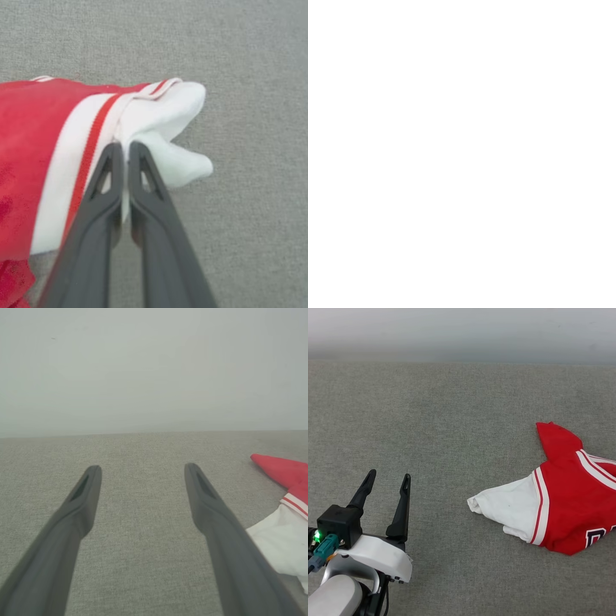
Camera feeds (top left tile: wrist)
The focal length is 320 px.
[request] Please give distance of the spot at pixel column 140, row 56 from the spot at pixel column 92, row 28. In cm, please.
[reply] approx. 4.7 cm
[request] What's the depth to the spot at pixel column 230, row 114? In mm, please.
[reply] approx. 254 mm
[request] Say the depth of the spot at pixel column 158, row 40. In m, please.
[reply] approx. 0.264 m
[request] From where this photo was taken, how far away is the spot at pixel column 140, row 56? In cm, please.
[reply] approx. 25.2 cm
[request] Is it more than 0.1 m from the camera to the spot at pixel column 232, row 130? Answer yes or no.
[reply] yes
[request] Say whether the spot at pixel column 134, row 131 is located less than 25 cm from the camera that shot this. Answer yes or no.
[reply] yes
